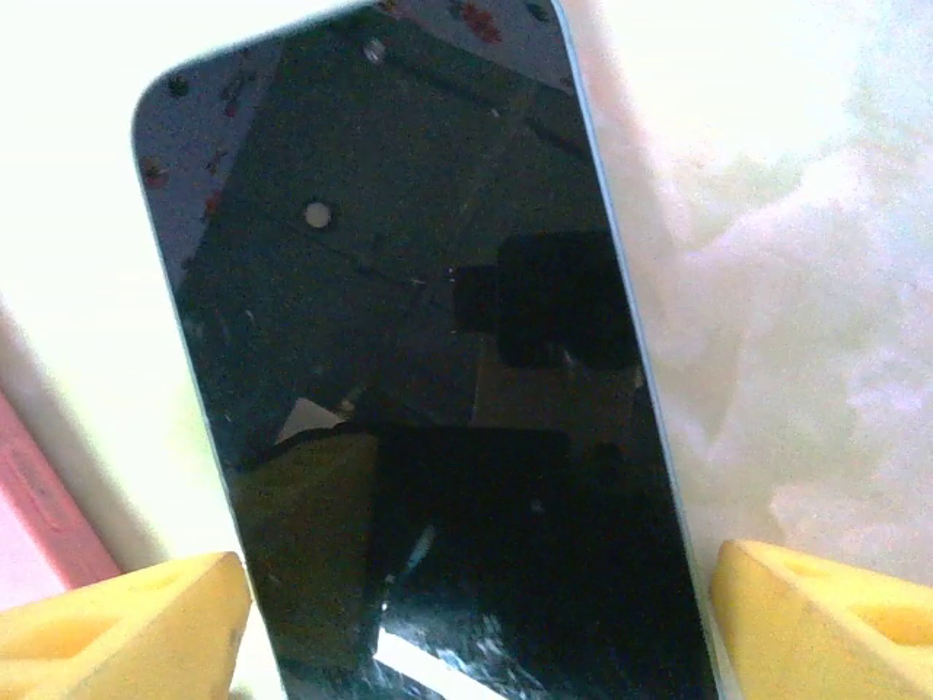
Estimate the gripper-frame move that brings the fingertips to the phone at column 423, row 379. Give it in meters. Answer: 0.009 to the left, then 0.031 up, then 0.010 forward
